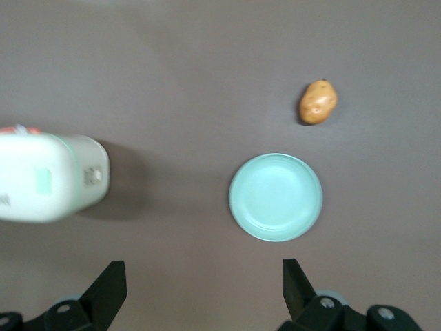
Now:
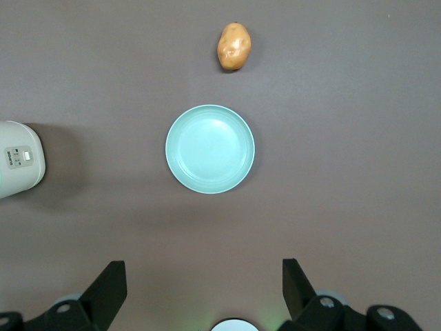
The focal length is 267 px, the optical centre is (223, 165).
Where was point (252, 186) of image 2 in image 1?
[308, 239]
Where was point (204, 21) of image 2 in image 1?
[290, 71]
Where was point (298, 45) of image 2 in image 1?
[380, 110]
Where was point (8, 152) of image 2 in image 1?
[85, 171]
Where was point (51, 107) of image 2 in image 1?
[125, 128]
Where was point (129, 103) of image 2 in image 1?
[201, 138]
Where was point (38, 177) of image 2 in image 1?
[102, 195]
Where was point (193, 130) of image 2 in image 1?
[261, 175]
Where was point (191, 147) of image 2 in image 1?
[256, 191]
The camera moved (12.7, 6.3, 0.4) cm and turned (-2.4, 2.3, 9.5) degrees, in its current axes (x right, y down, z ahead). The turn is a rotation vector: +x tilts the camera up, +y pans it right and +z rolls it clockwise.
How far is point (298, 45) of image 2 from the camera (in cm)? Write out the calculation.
In image 1: (380, 110)
Lens distortion: small
Corrected for the turn = (380, 110) rotated by (2.4, -2.3, -9.5) degrees = (356, 75)
Parallax in x = 356 - 298 = 58 px
Pixels from centre = 356 - 223 = 133 px
Depth = (focal length · move right - pixels from centre · move ahead) / parallax = (267 · 12.7 - 133 · 0.4) / 58 = (3390.9 - 53.2) / 58 = 3337.7 / 58 = 57.5 cm
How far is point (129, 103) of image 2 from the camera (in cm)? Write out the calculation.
In image 1: (201, 138)
Lens distortion: small
Corrected for the turn = (201, 138) rotated by (2.4, -2.3, -9.5) degrees = (185, 131)
Parallax in x = 185 - 129 = 56 px
Pixels from centre = 185 - 223 = -38 px
Depth = (focal length · move right - pixels from centre · move ahead) / parallax = (267 · 12.7 - (-38) · 0.4) / 56 = (3390.9 - (-15.2)) / 56 = 3406.1 / 56 = 60.8 cm
